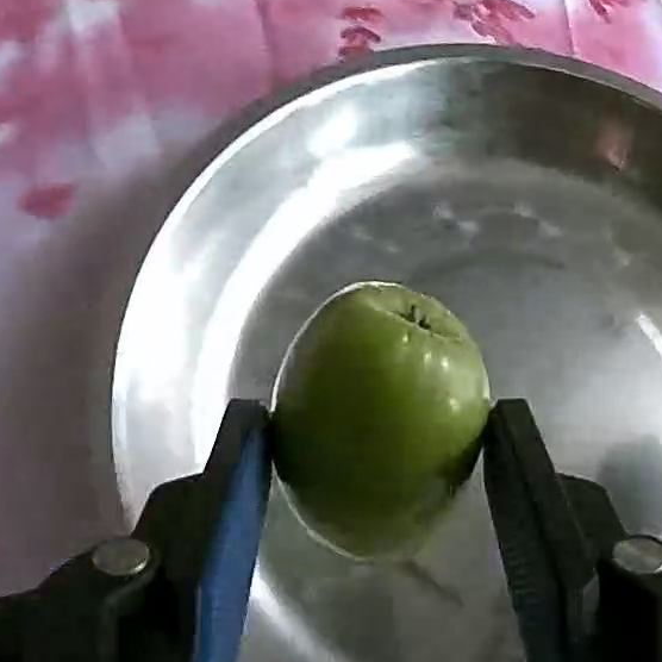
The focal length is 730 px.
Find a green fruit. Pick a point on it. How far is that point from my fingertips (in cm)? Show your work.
Where the fingertips would meet: pixel (369, 424), depth ≈ 13.1 cm
Green fruit: pixel (383, 401), depth ≈ 11.0 cm
Forward = object depth − fingertip depth = 11.0 − 13.1 = -2.1 cm
Right of the fingertips ≈ 0.2 cm
Down from the fingertips ≈ -0.9 cm
Total distance = √(forward² + right² + down²) = √((-2.1)² + 0.2² + (-0.9)²) = 2.3 cm
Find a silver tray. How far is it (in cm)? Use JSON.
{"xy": [601, 239], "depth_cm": 24.9}
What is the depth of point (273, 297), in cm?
21.4
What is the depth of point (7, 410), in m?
0.182
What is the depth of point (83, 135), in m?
0.230
